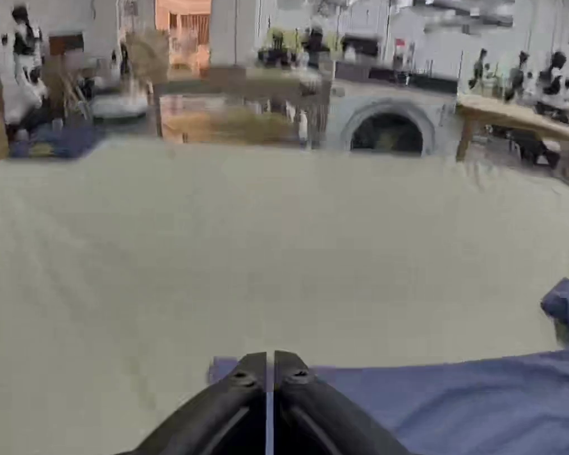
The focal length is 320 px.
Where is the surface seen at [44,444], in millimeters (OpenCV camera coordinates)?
(-198, 189, 178)

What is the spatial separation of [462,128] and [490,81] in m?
5.609

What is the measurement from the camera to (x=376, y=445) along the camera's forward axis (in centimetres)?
7.1

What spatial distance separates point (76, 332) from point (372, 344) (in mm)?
323

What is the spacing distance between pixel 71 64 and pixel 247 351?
485.5 centimetres

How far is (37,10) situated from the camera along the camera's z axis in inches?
121.18

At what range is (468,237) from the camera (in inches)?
21.48

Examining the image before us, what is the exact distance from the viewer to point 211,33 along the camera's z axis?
5133 mm

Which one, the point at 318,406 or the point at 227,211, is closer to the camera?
the point at 318,406

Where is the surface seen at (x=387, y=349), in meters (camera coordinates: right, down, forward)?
(0.113, 0.133, 0.323)

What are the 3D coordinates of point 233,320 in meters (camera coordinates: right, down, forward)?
(-0.056, 0.103, 0.341)

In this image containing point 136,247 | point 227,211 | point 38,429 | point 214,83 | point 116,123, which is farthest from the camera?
point 116,123

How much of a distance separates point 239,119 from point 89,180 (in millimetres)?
1287

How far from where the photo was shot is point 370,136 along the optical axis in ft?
4.438

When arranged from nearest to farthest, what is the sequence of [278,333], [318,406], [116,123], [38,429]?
[318,406]
[38,429]
[278,333]
[116,123]

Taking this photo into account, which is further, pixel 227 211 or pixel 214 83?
pixel 214 83

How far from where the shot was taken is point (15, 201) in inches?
19.42

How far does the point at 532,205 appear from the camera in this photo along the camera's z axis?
703 mm

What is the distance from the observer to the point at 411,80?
118.7 centimetres

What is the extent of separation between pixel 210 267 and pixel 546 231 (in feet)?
2.404

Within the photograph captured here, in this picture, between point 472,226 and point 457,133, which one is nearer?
point 472,226

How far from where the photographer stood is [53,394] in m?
0.221

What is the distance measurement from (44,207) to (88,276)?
25.3 cm
